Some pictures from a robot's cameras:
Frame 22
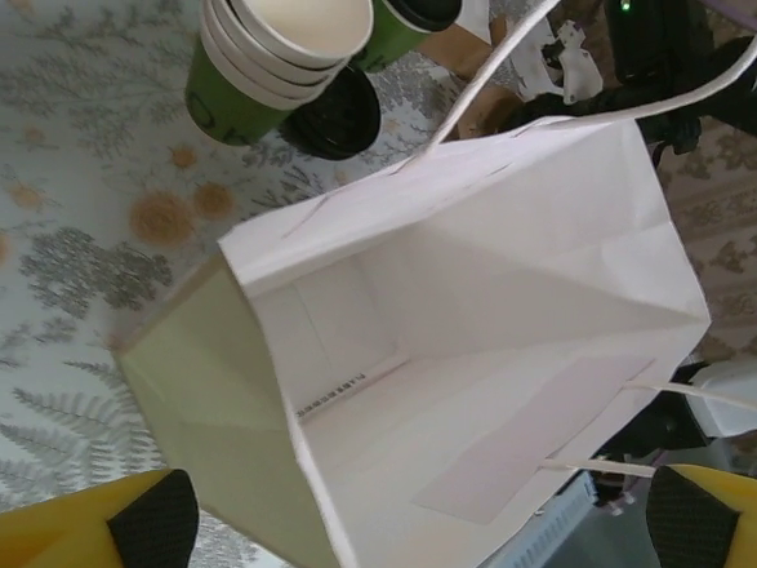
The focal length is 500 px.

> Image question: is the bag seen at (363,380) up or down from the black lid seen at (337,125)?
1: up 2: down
2
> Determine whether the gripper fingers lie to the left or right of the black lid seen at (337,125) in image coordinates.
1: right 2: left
1
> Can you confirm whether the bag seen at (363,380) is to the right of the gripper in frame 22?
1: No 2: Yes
1
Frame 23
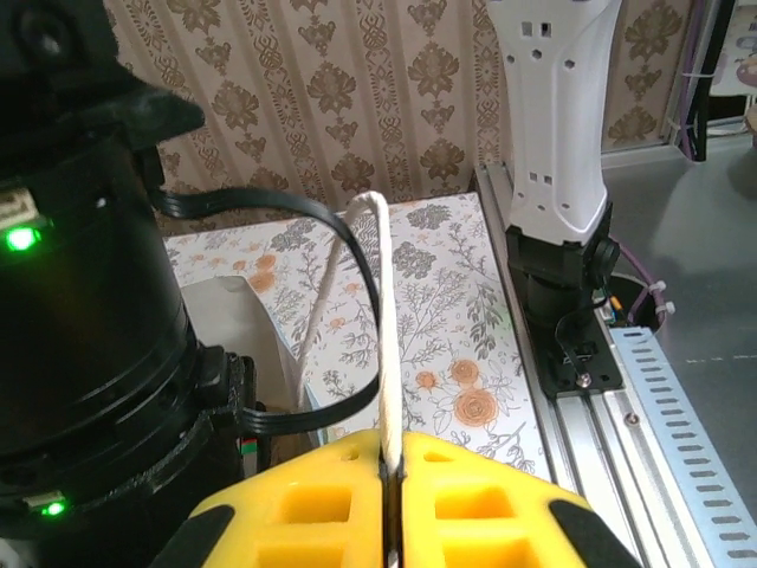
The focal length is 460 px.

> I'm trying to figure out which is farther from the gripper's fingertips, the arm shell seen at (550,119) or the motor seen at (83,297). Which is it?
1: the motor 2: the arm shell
2
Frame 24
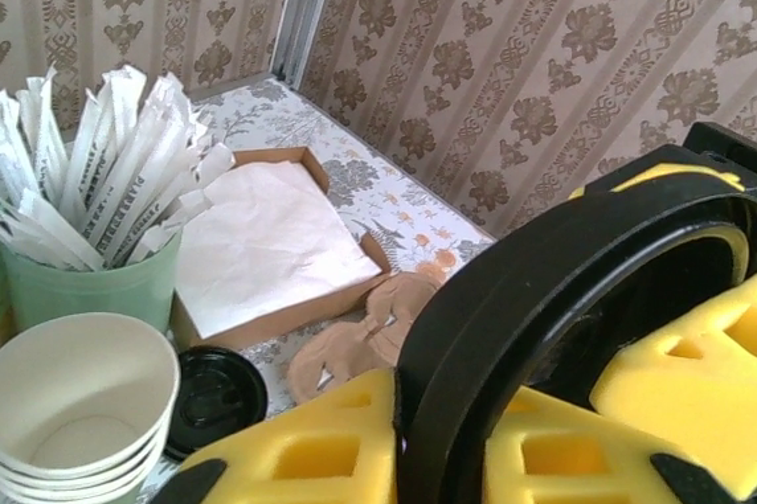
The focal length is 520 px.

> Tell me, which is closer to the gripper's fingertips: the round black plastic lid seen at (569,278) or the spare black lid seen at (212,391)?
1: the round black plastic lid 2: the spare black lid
1
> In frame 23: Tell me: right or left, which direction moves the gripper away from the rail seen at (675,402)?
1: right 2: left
2
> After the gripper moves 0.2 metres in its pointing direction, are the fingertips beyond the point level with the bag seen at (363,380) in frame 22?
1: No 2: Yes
1
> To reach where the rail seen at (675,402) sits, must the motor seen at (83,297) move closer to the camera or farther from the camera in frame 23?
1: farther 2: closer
1
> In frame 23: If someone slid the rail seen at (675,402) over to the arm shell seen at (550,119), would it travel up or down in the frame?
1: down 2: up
2
